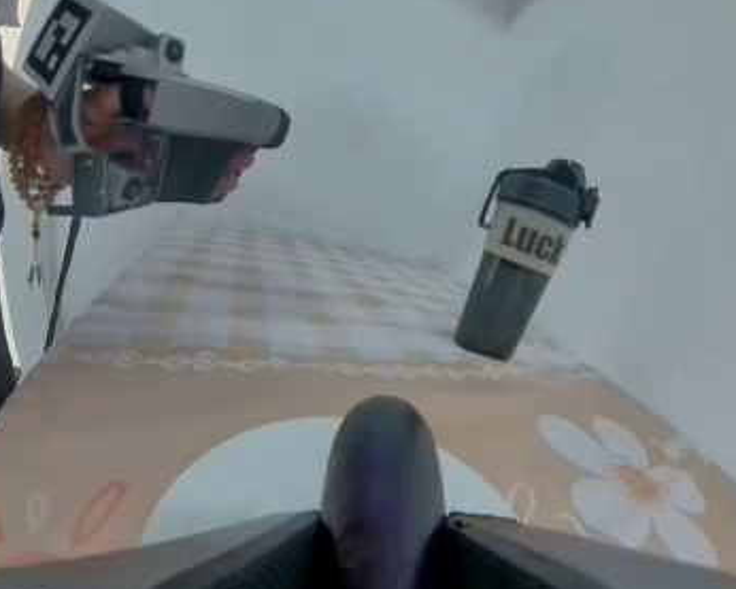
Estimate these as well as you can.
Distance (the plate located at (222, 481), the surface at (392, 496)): 3.0 in
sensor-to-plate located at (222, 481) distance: 4.6 in
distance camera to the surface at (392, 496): 3.6 in
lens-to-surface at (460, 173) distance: 32.1 in
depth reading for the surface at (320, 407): 7.5 in
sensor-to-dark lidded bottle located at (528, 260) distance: 11.5 in
